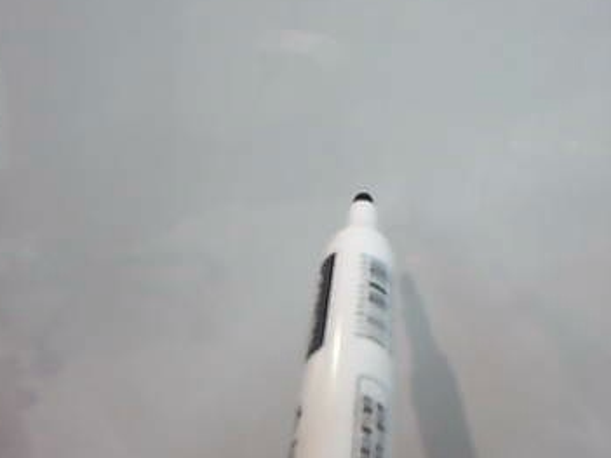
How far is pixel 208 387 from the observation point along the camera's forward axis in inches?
12.59

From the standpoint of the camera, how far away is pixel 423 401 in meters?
0.233

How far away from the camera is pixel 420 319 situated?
0.231m

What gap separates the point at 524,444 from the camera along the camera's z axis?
20.8cm

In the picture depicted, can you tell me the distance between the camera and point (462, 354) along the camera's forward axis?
220 mm

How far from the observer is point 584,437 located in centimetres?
19.5

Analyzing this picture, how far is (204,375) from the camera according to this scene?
32.0 centimetres

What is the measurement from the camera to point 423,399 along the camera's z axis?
0.233 meters
